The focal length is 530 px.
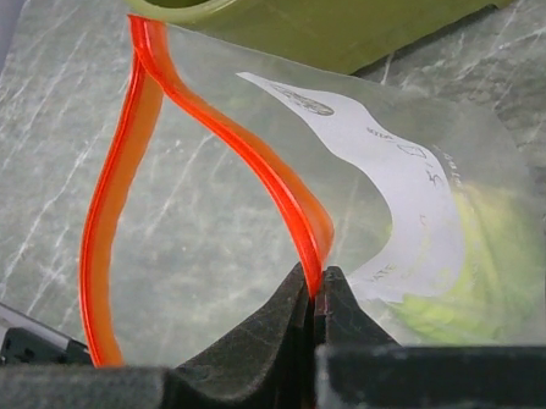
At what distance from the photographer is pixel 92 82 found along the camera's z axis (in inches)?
23.68

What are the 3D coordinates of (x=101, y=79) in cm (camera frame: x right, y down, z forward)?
(-18.0, -13.3, 59.3)

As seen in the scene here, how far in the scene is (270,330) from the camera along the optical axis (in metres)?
0.10

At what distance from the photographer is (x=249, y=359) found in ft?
0.28

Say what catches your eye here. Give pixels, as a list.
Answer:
- green cabbage (476,269)

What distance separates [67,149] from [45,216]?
0.248 ft

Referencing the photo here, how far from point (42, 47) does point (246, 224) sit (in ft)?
1.23

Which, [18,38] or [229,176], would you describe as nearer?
[229,176]

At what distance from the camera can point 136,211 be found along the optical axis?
1.742 feet

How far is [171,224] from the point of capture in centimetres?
50.5

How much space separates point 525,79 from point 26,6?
605 millimetres

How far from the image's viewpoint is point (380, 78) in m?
0.42

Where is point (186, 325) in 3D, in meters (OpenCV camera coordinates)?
(-0.075, 0.106, 0.476)

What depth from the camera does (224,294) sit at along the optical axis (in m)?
0.46

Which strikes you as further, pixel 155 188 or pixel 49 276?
pixel 49 276

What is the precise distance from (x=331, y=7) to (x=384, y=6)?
0.128 feet

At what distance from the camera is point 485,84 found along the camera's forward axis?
1.222ft

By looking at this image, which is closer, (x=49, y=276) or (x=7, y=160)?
(x=49, y=276)
